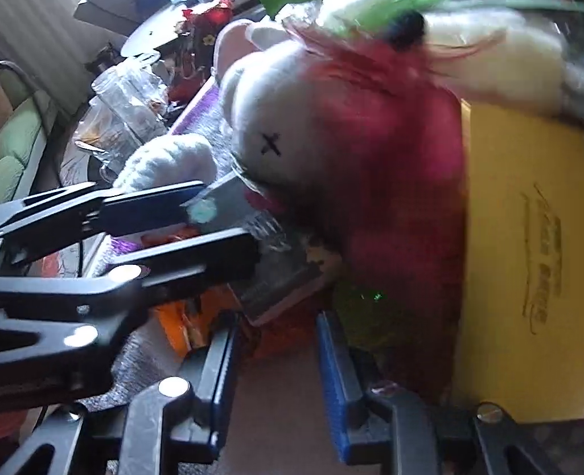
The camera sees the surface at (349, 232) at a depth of 0.112 m.
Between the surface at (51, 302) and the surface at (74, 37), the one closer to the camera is the surface at (51, 302).
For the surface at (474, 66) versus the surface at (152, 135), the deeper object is the surface at (152, 135).
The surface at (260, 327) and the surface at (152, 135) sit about 0.647 m from each other.
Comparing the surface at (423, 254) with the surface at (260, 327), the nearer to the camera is the surface at (423, 254).
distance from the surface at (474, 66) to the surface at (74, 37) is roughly 2.620 m
